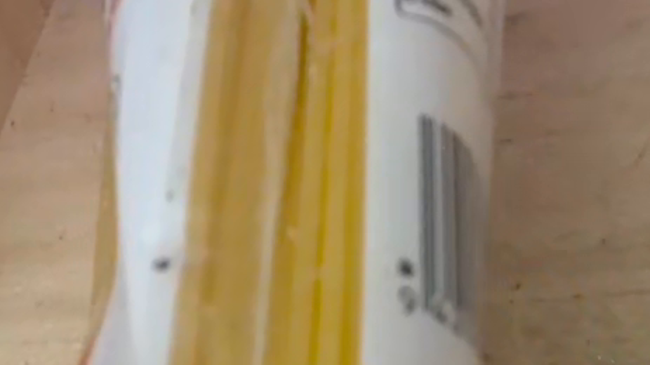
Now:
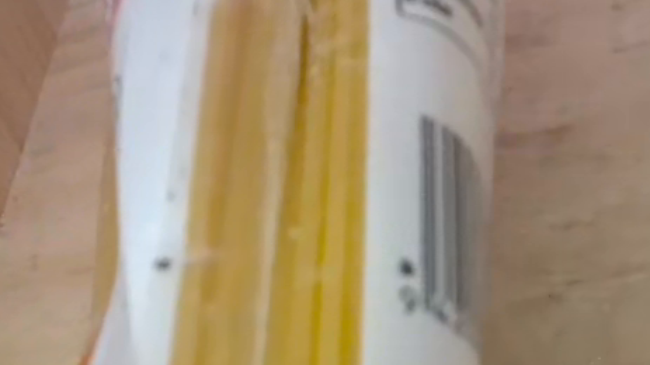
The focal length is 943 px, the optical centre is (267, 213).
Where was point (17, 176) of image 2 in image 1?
[42, 36]
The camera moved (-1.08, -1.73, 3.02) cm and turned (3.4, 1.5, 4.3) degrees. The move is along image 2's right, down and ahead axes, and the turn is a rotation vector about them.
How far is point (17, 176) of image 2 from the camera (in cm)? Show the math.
In image 1: (42, 36)
Lens distortion: small, but non-square pixels can throw off triangulation
Depth by eye ≈ 24.1 cm
